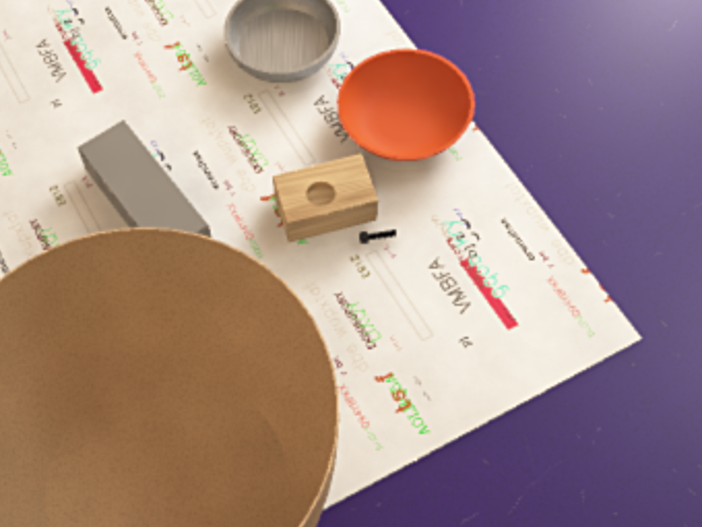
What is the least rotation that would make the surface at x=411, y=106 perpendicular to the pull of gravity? 0 degrees.
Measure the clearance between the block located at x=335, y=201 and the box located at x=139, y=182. 6 cm.
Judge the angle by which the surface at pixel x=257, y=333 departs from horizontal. 77 degrees.
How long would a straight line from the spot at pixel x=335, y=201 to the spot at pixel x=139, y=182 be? 15 cm.
